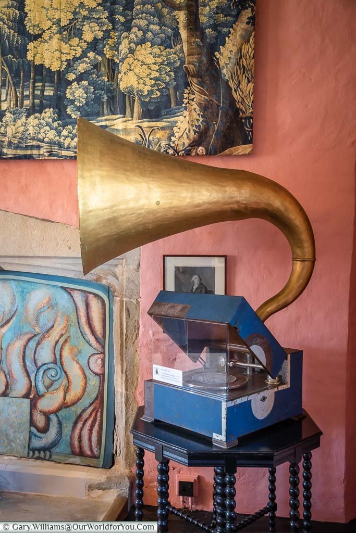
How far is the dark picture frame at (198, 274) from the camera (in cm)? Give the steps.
Opposite edges: (163, 274), (226, 275)
Real size: about 32.2 cm
Size in pixels = sqrt((226 - 163)^2 + (275 - 274)^2) = 63 px
Focal length: about 450 px
Depth = focal length * real size / size in pixels = 450 * 32.2 / 63 = 230.0 cm
